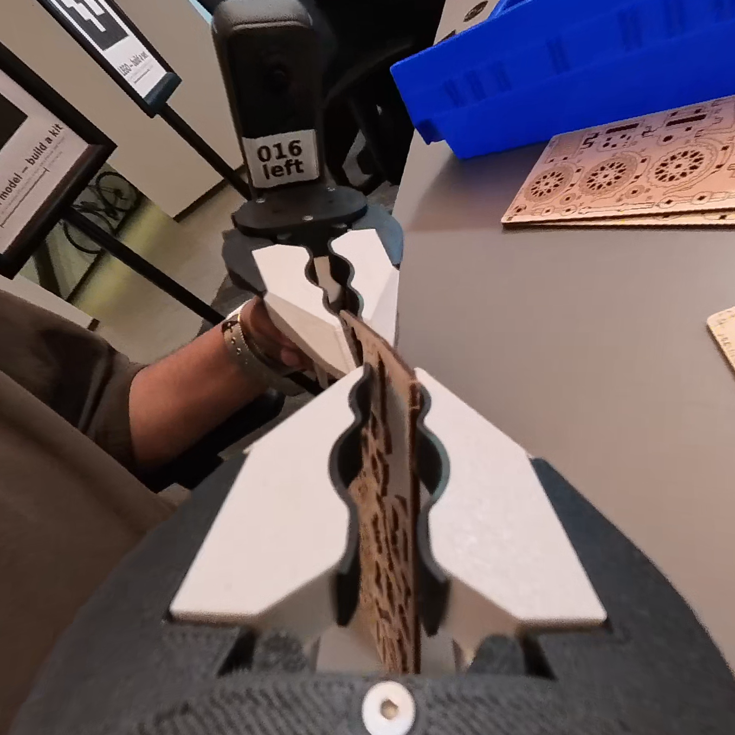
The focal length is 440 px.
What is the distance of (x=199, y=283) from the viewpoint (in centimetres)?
329.0

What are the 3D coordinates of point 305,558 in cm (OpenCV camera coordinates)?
(-1.0, 3.2, 7.0)

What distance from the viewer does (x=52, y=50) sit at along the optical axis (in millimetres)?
3547

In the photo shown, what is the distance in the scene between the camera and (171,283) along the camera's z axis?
80.0 centimetres

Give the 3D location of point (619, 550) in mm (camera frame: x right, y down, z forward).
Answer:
(43, 31, 69)

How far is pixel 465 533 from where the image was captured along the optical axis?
73 mm

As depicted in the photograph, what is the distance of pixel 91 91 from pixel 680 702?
4.783 metres

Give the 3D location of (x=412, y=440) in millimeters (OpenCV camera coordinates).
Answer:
(13, 21, 119)

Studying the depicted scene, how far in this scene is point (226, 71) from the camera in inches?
8.54

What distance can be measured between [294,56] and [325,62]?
94.4 cm

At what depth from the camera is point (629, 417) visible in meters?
0.204

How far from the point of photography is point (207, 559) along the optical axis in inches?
2.77

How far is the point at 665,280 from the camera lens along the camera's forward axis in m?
0.234

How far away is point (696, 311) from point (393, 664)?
0.719ft

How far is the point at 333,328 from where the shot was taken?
0.568 ft

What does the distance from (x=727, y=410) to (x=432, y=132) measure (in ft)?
1.160
